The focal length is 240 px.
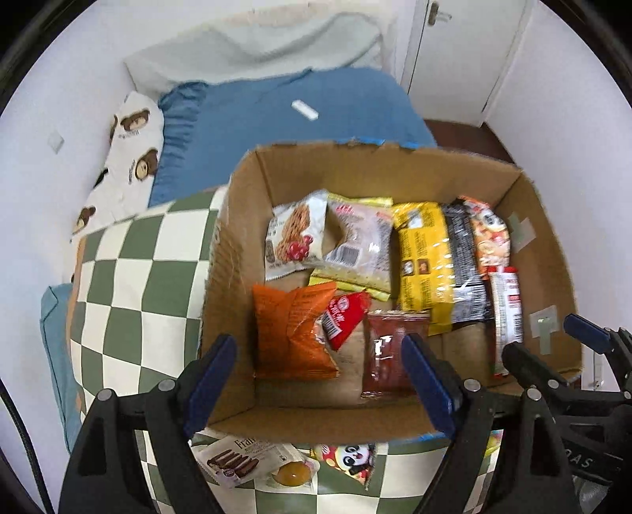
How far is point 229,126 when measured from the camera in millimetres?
867

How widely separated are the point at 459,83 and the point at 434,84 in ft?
0.73

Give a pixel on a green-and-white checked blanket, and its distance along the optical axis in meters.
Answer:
[130, 285], 0.269 meters

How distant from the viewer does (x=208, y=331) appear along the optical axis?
151mm

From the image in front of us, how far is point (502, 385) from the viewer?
19.3cm

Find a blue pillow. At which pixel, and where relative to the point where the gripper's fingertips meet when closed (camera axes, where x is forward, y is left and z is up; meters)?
[284,115], offset (0.751, 0.129, 0.674)

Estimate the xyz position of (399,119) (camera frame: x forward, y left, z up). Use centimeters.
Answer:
(85.3, -35.8, 62.2)

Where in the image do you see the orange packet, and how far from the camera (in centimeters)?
[292, 332], 19.6 centimeters

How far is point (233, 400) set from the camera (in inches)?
6.63

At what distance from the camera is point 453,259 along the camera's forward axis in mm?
231

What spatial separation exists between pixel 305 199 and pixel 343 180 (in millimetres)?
48

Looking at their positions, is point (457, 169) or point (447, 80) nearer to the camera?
point (457, 169)

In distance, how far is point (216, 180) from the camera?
76.9 cm

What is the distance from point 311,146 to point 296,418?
0.25 m

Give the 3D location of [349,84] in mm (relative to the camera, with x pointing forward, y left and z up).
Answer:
(957, -172, 912)

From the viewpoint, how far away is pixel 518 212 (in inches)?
8.88

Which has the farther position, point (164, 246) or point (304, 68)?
point (304, 68)

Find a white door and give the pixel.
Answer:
(466, 51)

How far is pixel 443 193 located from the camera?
0.26 meters

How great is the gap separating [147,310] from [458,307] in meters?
0.37

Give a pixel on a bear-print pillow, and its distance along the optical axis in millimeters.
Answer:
(130, 157), 739 millimeters

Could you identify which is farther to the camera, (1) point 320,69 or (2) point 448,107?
(2) point 448,107
